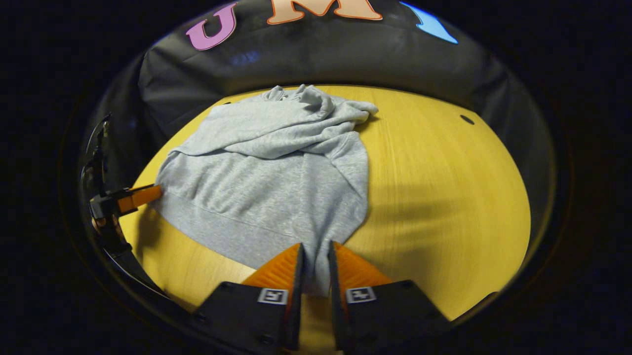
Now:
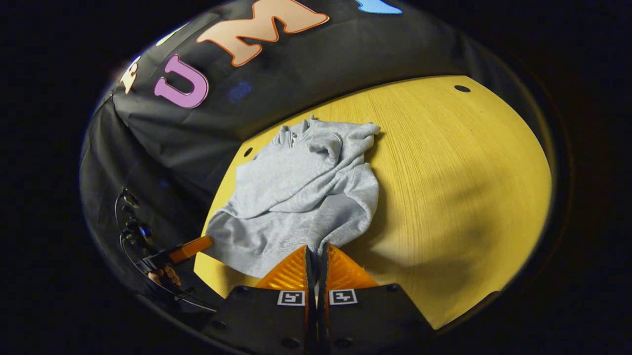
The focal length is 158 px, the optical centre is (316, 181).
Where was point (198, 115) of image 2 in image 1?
[202, 57]
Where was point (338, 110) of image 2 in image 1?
[337, 93]
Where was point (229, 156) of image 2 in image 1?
[204, 107]
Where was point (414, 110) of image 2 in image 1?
[414, 115]
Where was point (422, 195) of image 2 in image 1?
[408, 188]
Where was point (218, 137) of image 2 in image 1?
[205, 84]
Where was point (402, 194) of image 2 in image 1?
[385, 180]
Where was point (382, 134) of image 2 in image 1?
[377, 118]
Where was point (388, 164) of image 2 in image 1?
[377, 148]
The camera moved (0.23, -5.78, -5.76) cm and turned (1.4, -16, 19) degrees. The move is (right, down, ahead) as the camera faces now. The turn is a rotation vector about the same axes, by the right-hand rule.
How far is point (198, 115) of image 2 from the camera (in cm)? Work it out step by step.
In image 1: (202, 57)
Lens distortion: too large to triangulate
Depth ≈ 49.2 cm
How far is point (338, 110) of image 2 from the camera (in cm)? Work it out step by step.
In image 1: (337, 93)
Lens distortion: too large to triangulate
Depth ≈ 45.2 cm
